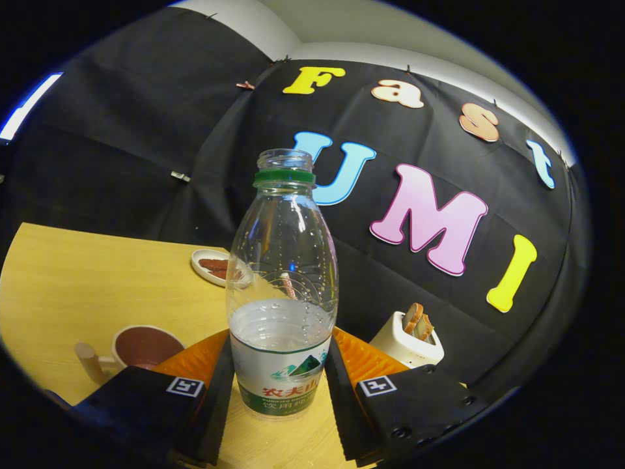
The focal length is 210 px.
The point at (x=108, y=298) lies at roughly 244 mm from the camera.
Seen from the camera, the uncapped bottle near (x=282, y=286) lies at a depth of 93 mm.
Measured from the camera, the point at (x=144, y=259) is 454 mm away.
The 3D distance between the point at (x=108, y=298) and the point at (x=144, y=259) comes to 234 mm.
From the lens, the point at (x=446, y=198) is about 575 mm away.
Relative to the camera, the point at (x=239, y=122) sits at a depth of 943 mm.
